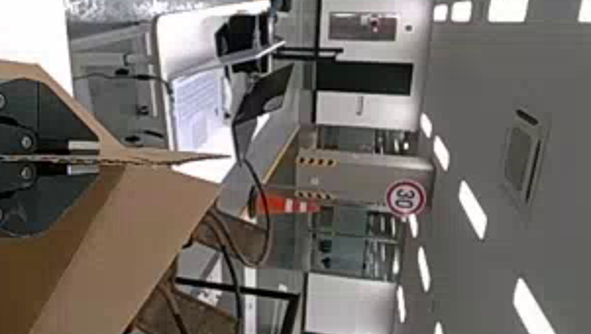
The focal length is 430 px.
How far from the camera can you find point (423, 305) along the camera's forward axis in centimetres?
784.2

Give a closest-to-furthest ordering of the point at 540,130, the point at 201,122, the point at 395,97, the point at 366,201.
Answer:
the point at 201,122 < the point at 540,130 < the point at 366,201 < the point at 395,97

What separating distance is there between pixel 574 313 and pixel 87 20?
3.390 metres

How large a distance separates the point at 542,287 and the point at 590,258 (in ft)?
2.285

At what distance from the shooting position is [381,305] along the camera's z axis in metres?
11.233

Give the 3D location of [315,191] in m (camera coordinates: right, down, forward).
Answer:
(0.369, 0.476, 8.392)

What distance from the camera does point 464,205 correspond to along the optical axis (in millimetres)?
5604

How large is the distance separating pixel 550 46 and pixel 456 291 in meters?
3.445

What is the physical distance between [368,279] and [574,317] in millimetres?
8696

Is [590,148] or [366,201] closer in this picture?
[590,148]

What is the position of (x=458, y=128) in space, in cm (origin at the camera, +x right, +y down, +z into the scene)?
(231.5, -55.2, 619.8)

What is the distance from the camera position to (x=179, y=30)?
109.6 centimetres

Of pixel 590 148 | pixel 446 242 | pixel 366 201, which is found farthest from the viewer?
pixel 366 201

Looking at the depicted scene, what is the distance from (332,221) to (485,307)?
705.3cm

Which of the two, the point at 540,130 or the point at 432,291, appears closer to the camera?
the point at 540,130

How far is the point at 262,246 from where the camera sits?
229.0 centimetres

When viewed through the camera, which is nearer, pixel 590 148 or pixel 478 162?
pixel 590 148

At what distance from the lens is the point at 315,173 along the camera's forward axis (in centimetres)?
833.8

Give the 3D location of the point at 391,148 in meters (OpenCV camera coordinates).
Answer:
(2.306, -0.459, 10.438)

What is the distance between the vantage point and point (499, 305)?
4239 millimetres

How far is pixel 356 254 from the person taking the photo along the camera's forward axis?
37.886ft

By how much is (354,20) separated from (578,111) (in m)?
7.110

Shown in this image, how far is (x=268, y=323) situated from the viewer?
7.494 m
